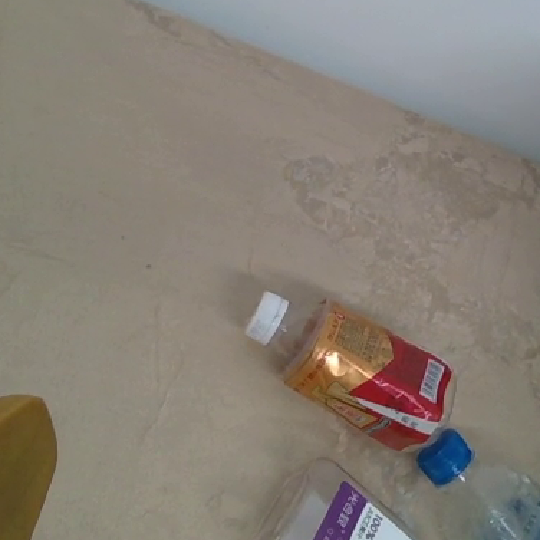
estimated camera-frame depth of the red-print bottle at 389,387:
32.5 cm
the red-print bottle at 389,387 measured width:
5.7 cm
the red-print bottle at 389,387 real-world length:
13.0 cm
